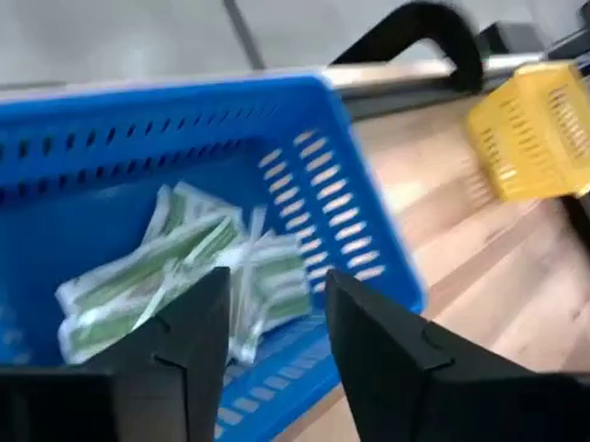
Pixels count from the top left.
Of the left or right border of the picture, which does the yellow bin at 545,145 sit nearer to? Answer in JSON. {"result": "right"}
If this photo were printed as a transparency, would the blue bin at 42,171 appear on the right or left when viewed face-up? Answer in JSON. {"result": "left"}
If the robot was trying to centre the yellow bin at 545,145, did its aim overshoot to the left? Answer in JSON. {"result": "yes"}
